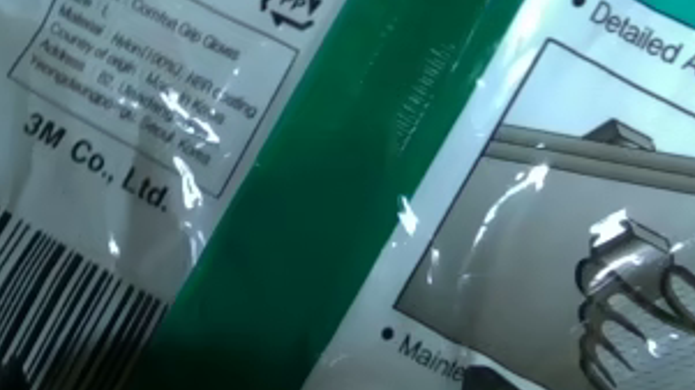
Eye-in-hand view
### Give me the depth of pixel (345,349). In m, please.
0.096

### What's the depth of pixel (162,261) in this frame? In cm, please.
9.8

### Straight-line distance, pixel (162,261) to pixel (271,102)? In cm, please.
2.5

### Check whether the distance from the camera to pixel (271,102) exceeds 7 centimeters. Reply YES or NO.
YES

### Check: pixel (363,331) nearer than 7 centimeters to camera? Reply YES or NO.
NO

